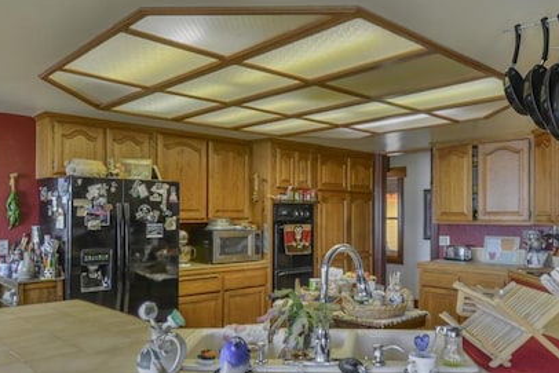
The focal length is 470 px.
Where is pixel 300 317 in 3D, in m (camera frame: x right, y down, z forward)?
(0.07, 0.41, 1.42)

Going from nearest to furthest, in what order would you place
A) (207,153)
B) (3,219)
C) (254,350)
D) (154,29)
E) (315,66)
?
(254,350), (154,29), (315,66), (3,219), (207,153)

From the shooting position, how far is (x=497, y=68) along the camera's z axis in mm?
2572

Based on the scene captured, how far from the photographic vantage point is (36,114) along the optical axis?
13.5 feet

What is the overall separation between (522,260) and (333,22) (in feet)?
11.4

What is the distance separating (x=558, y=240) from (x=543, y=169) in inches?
26.1

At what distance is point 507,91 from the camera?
1794 mm

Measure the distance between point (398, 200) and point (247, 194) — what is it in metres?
2.81

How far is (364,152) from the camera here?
242 inches

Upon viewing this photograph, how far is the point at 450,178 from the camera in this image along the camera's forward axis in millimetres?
4771

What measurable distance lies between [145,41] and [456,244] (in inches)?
155

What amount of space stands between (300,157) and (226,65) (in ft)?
10.0

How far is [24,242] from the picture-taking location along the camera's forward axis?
3962 millimetres

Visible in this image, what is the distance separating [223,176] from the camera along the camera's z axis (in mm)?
5094

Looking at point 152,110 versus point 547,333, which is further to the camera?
point 152,110

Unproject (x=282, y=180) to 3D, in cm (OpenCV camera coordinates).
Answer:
(4, -6, 526)

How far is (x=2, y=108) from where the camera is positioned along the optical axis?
3.92 meters

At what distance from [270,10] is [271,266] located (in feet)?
11.6

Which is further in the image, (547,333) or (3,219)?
(3,219)

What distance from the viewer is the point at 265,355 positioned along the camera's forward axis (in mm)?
1359

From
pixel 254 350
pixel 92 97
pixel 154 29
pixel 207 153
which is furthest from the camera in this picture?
pixel 207 153

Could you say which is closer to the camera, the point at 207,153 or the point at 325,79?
the point at 325,79

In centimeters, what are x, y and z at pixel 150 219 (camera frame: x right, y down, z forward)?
(-112, 29, 410)
